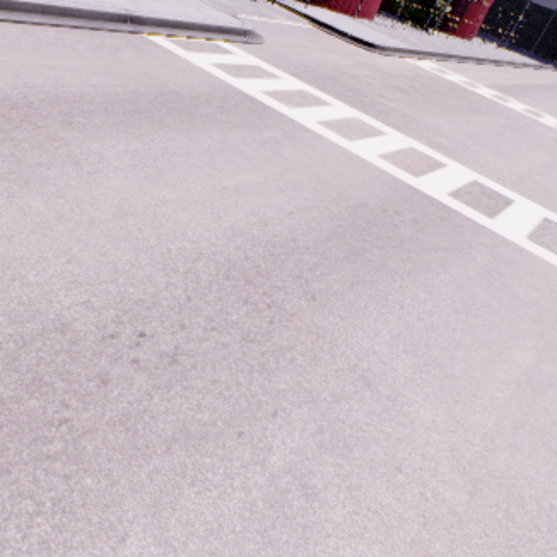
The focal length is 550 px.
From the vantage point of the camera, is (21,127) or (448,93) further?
(448,93)

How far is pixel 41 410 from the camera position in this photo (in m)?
3.13

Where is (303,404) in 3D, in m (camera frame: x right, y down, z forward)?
(0.16, 0.91, 4.02)

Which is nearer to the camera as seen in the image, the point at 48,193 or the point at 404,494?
the point at 404,494

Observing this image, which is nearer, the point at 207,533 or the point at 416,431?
the point at 207,533

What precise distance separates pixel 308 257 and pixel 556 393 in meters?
2.69

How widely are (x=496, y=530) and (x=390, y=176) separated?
6426mm

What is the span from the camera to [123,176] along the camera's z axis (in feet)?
19.2

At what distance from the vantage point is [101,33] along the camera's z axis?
10356 millimetres

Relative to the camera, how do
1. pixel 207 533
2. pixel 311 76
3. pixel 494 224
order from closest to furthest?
pixel 207 533 → pixel 494 224 → pixel 311 76

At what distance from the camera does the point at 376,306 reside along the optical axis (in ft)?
18.2

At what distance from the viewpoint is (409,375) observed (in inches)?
189

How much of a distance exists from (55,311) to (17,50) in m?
6.02

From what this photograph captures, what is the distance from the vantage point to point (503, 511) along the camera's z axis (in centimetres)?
391

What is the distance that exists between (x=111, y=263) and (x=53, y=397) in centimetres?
153

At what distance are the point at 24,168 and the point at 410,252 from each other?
458 centimetres

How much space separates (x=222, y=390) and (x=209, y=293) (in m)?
1.11

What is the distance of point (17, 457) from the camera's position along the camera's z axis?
2.85m

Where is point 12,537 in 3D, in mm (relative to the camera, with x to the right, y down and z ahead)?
(-1267, 1227, 2528)

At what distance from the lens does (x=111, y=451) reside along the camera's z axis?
3.10 metres

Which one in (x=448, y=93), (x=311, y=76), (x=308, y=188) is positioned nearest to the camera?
(x=308, y=188)

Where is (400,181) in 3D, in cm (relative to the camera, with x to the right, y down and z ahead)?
(198, -160, 919)

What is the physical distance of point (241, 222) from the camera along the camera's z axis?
598cm
